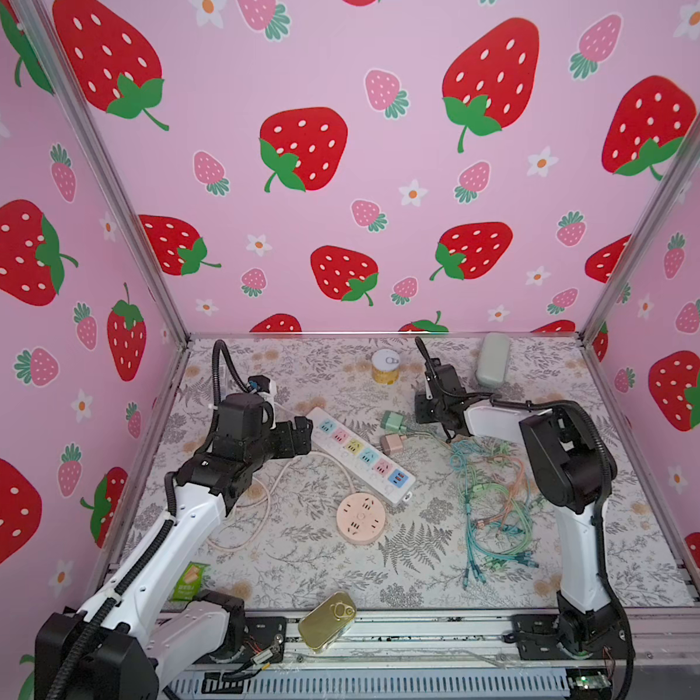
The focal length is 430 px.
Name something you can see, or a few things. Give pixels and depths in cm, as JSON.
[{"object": "round pink power socket", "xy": [361, 518], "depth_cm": 87.3}, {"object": "pale green glasses case", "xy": [493, 354], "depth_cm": 116.2}]
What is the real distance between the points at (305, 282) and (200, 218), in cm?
29.4
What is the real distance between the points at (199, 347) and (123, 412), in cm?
29.1
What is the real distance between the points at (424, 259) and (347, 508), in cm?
63.9
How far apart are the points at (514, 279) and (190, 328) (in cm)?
92.9
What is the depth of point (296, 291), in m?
1.18
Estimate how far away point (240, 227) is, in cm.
102.3
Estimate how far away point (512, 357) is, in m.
1.19
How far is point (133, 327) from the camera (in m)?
1.03
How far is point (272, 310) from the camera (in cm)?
121.3
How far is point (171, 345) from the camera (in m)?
1.24
